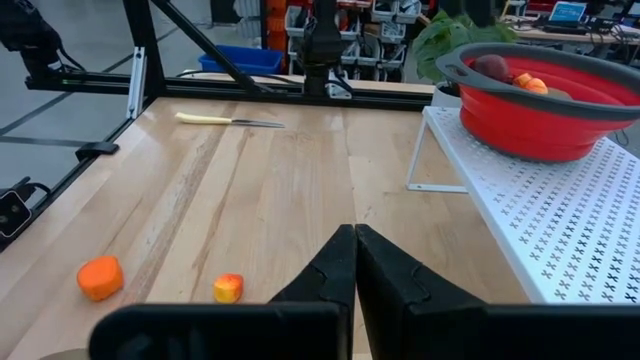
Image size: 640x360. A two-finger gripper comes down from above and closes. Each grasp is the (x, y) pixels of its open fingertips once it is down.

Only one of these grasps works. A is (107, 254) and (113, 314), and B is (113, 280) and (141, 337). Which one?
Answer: A

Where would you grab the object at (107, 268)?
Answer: [[72, 300], [134, 267]]

